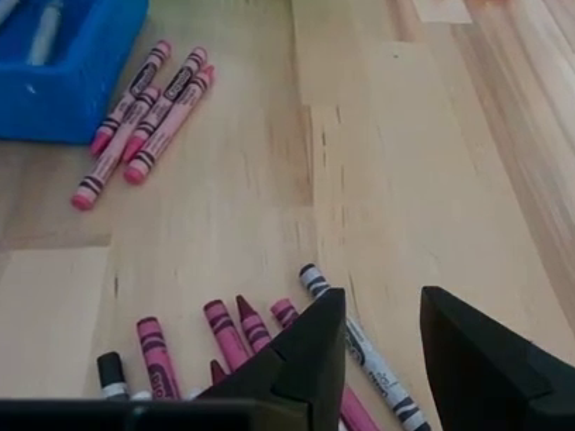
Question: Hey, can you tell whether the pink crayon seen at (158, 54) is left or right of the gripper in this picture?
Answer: left

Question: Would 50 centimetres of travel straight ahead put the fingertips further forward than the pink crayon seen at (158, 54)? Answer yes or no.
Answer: yes

